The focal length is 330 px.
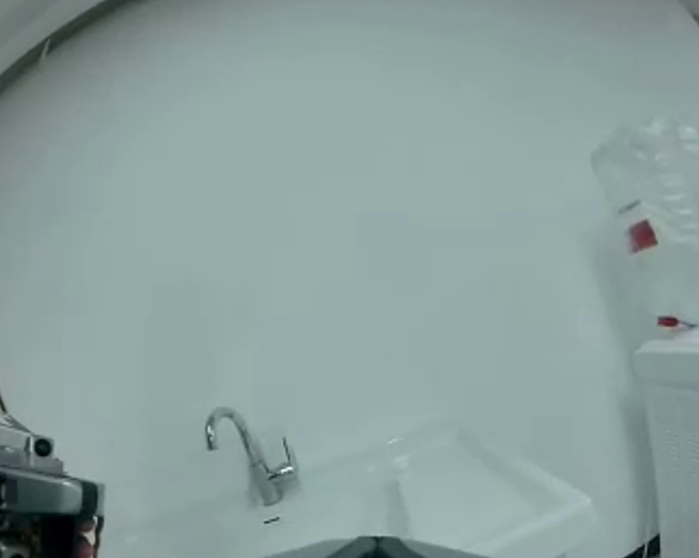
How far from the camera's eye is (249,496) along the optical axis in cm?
70.4

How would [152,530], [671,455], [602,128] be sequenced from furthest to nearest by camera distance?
1. [602,128]
2. [152,530]
3. [671,455]

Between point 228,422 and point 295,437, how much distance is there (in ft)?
0.592

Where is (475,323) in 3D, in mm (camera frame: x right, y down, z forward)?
(322, 104, 804)

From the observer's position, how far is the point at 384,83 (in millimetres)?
991

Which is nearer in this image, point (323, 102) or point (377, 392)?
point (377, 392)

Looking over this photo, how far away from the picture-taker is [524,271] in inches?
32.83

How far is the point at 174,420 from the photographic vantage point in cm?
77.4

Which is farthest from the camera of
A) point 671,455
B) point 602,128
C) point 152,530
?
point 602,128

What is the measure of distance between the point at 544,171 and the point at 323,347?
820 millimetres

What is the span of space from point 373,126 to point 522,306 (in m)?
0.649

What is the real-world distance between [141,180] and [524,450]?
1348 millimetres

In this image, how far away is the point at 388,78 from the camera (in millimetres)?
995

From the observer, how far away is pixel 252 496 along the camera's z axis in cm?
70.0

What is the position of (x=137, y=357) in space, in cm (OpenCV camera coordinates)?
(-59.0, 18.6, 81.9)

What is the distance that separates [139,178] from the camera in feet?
3.115

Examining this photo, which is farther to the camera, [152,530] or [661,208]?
[152,530]

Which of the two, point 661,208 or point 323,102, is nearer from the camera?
point 661,208

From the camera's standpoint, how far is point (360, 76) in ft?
3.278

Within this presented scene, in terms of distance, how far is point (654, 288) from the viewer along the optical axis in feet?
1.851

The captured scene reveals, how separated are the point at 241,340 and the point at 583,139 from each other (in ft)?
3.970

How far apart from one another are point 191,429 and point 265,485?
25.6 cm

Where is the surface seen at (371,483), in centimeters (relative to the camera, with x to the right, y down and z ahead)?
(4.3, 45.8, 64.3)
